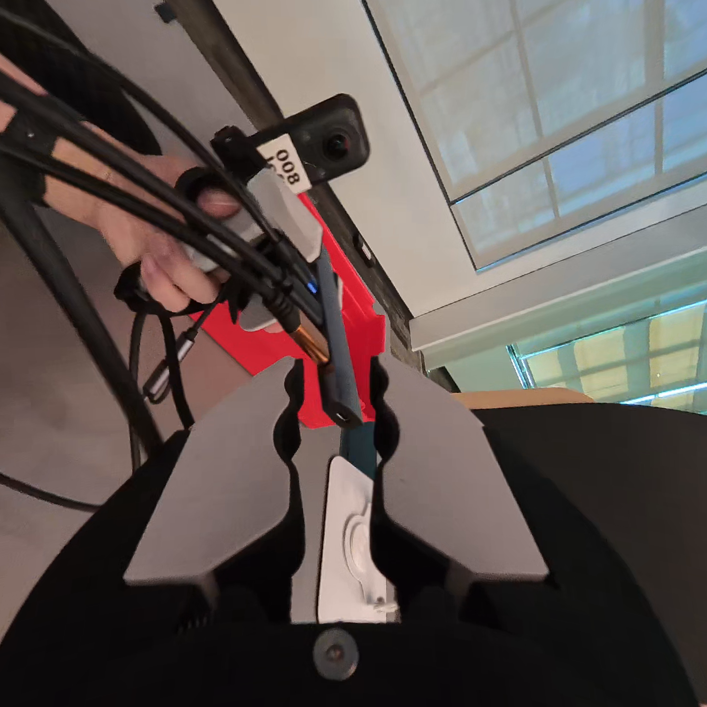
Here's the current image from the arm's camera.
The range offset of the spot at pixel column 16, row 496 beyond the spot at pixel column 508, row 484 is 14.9 cm.
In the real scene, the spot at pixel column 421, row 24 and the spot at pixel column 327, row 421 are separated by 278.6 cm, point to point.
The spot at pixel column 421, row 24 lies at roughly 242.6 cm from the camera.
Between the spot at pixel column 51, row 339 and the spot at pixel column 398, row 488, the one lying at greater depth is the spot at pixel column 51, row 339.
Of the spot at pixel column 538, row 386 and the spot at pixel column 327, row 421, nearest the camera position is the spot at pixel column 327, row 421.
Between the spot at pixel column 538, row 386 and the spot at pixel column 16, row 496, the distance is 531.2 cm.
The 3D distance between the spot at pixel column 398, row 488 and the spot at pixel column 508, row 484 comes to 2.3 cm.
